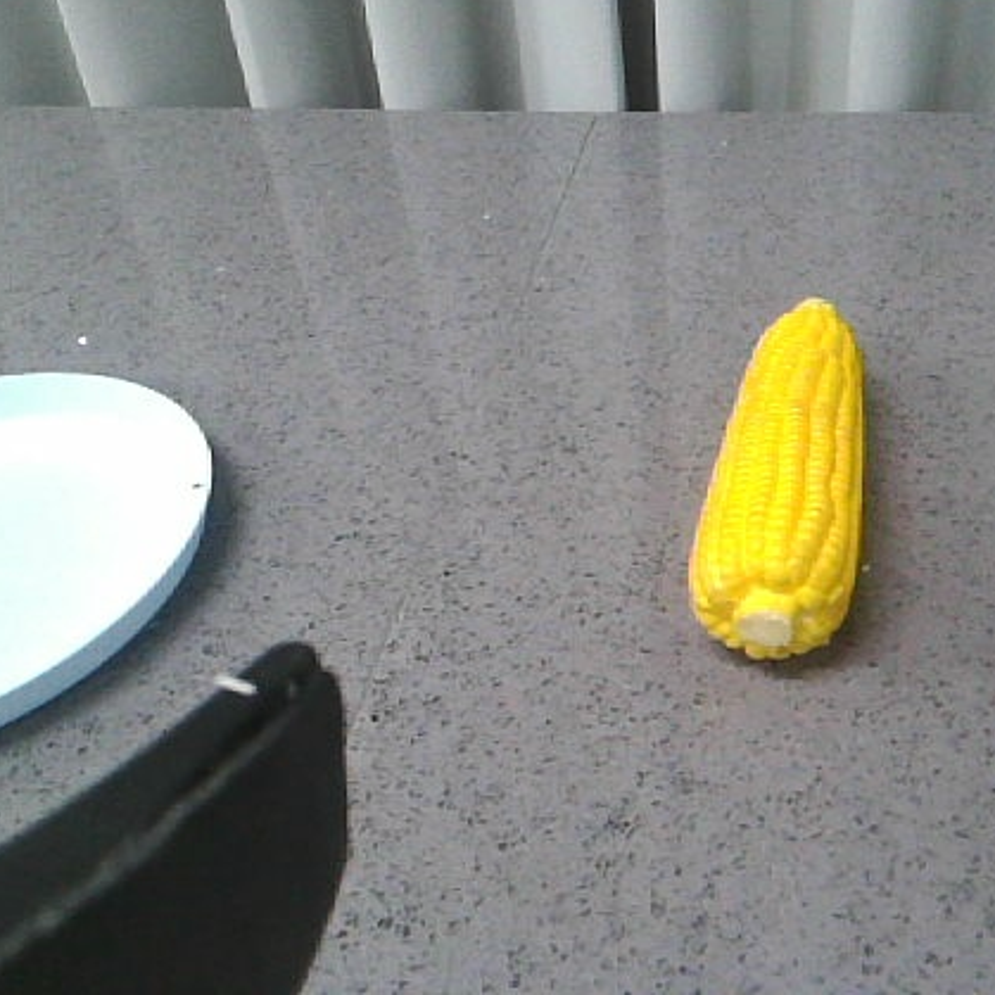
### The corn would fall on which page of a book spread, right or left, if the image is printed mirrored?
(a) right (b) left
(b) left

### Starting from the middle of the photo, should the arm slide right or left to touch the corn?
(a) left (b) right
(b) right

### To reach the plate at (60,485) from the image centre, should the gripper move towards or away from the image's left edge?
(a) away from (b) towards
(b) towards

